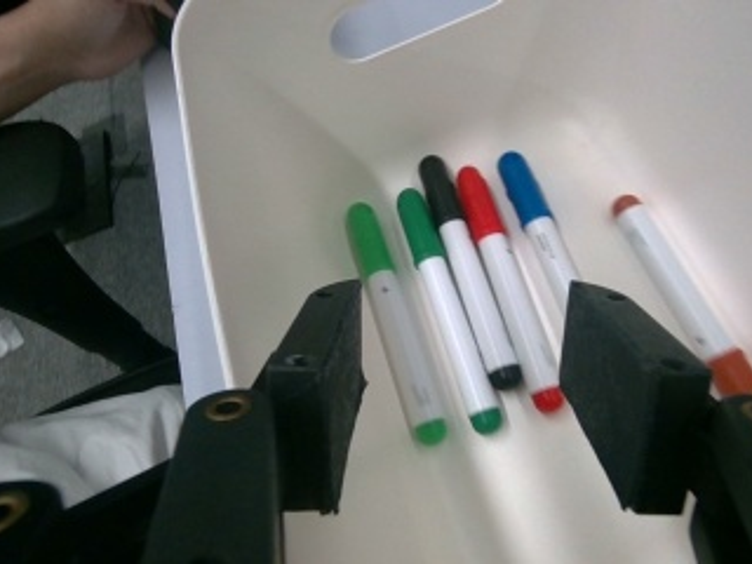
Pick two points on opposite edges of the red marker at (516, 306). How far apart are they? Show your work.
True size ≈ 13.2 cm
Opposite edges: (466, 167), (554, 410)
Size in the image = sqrt((554 - 466)^2 + (410 - 167)^2) = 258 px
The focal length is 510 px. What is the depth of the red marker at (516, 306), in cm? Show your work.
Depth = focal length * true size / size in the image = 510 * 13.2 / 258 = 26.1 cm
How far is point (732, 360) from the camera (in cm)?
21.5
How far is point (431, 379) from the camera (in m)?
0.239
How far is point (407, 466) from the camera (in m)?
0.223
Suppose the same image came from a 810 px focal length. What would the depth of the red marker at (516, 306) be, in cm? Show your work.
Depth = focal length * true size / size in the image = 810 * 13.2 / 258 = 41.4 cm
